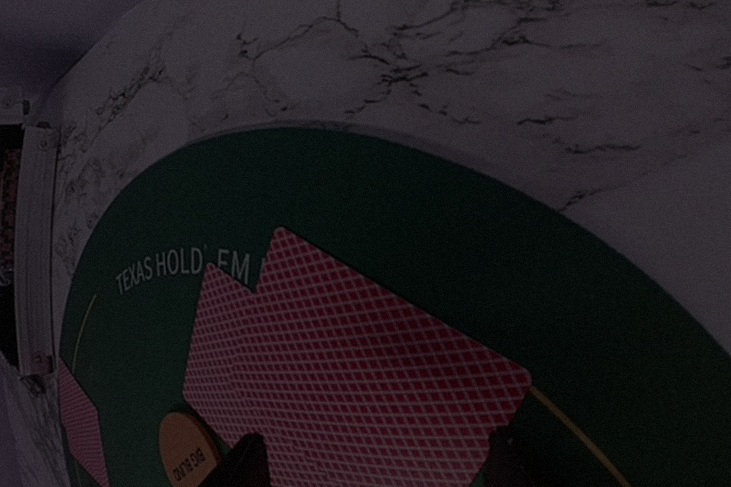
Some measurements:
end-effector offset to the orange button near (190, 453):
Left: 0.08 m, down: 0.06 m, forward: 0.04 m.
